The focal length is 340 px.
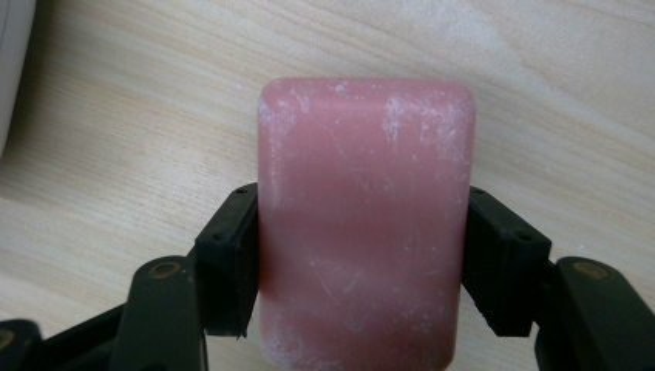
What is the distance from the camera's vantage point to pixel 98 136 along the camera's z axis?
0.420 ft

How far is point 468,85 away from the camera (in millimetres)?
115

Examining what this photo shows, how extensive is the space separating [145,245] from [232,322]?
0.265ft

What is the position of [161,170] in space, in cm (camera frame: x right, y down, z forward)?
(-6.3, -0.6, 12.8)

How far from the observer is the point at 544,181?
0.118m

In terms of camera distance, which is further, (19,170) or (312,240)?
(19,170)

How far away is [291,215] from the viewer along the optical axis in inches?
3.02

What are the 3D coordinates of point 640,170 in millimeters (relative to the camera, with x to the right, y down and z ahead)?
(108, -5, 115)

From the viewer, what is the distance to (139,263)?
0.137 metres

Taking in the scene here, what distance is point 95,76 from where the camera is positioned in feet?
0.406

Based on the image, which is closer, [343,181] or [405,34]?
[343,181]

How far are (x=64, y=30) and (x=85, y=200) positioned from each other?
0.064 meters

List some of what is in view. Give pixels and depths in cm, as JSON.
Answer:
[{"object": "table", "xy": [139, 116], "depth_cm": 12.5}]

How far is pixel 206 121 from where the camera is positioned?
0.123 meters

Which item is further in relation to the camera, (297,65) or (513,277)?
(297,65)

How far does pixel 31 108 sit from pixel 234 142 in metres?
0.081

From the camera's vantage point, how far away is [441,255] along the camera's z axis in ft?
0.249

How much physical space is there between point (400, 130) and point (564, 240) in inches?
3.64
